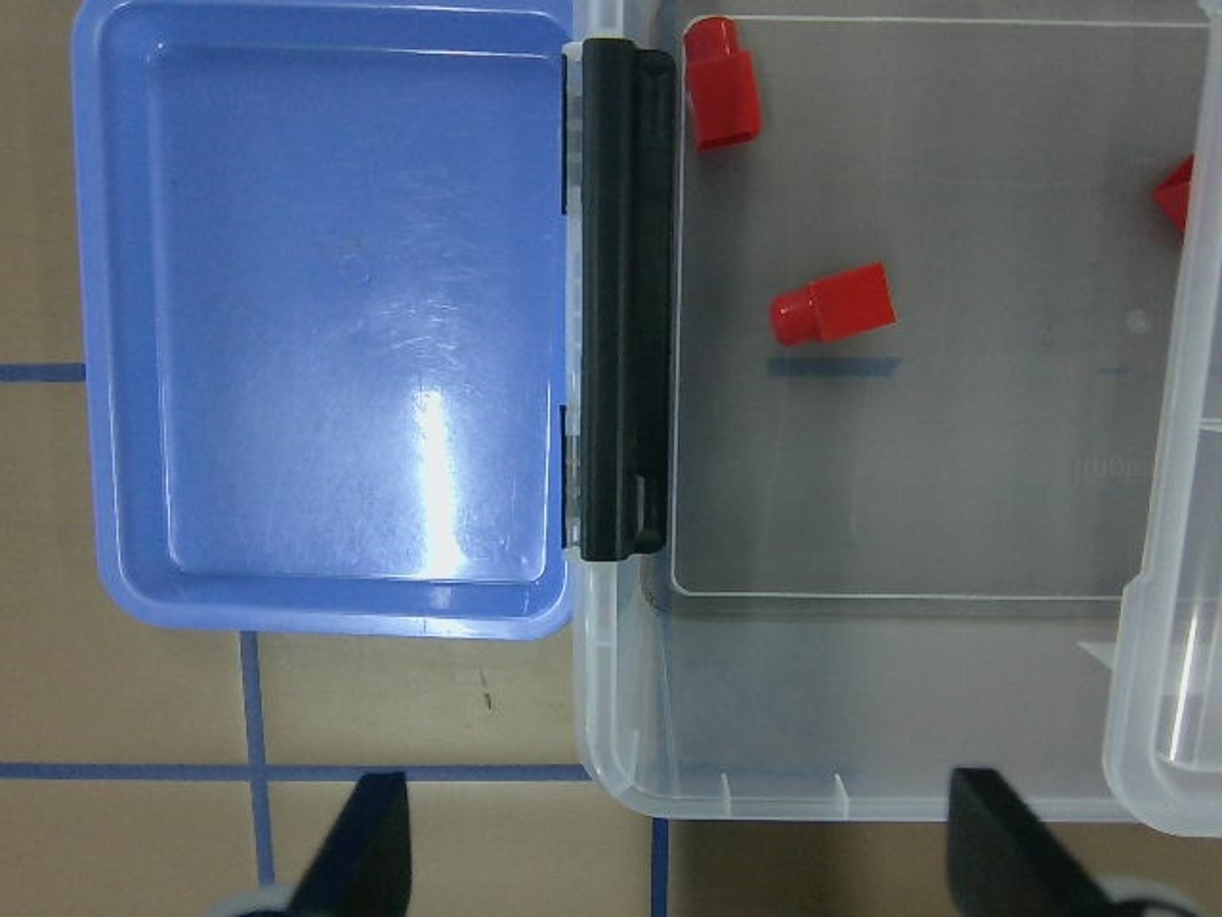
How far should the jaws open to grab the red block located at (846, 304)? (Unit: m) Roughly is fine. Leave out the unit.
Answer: 0.03
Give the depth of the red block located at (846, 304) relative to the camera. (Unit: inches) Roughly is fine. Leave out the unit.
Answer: 17
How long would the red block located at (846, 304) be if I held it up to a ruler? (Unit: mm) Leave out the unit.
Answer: 58
